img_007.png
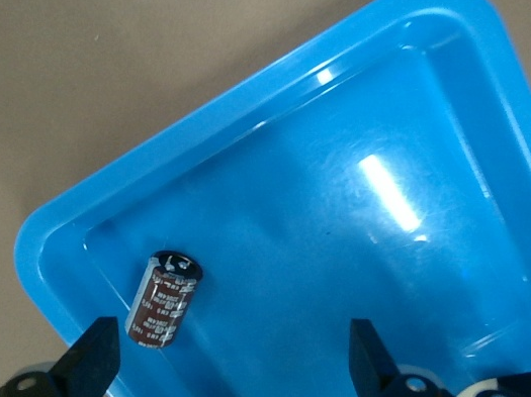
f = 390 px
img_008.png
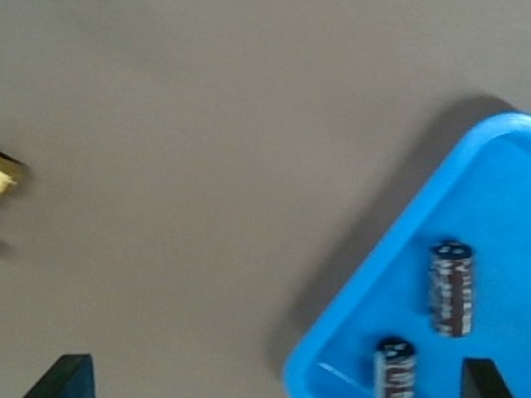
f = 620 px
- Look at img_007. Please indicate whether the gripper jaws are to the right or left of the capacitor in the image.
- right
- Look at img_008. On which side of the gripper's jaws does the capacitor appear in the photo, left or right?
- right
